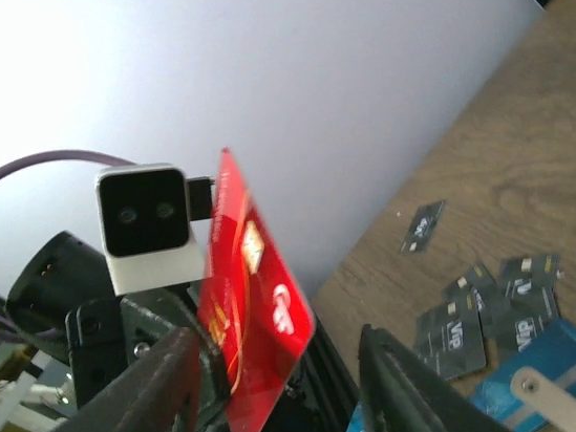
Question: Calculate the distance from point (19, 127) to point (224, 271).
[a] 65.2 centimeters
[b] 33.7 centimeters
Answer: a

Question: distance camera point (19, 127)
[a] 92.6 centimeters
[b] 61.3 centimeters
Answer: b

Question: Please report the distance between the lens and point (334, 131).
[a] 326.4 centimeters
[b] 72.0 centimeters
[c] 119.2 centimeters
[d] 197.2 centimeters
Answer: b

